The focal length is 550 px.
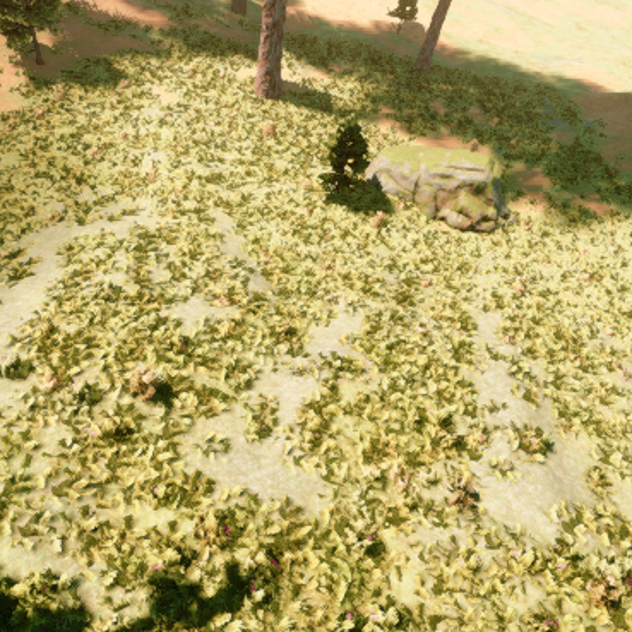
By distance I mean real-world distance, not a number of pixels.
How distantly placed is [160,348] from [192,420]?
7.45ft

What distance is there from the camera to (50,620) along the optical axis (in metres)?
7.98

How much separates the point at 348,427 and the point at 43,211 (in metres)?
13.7

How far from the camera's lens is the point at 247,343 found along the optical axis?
14.0 meters

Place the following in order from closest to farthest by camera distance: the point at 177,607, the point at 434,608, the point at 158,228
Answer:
the point at 177,607 → the point at 434,608 → the point at 158,228

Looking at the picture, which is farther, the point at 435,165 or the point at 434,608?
the point at 435,165

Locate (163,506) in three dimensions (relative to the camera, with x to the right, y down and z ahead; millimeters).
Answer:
(-2607, 3267, 9841)

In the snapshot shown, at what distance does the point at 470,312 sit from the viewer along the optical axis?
18.0m

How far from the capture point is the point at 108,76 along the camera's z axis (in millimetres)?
26721

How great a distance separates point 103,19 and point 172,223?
1980 centimetres

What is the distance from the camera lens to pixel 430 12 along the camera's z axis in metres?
42.0

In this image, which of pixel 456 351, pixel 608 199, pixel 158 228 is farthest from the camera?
pixel 608 199

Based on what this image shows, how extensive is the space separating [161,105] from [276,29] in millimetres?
6487

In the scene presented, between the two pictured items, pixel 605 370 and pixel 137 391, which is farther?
pixel 605 370

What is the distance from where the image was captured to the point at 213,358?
13.1 m

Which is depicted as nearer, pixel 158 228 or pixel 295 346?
pixel 295 346

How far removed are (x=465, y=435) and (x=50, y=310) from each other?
34.1 feet

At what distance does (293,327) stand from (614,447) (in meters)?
8.84

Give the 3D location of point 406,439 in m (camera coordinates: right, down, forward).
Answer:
(2.05, 2.71, 12.20)

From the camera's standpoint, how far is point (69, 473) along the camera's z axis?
32.4 feet

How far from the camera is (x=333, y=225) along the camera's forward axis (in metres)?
20.3

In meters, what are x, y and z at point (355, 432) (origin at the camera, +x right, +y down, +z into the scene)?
(0.89, 2.50, 12.01)

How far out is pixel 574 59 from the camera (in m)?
38.9
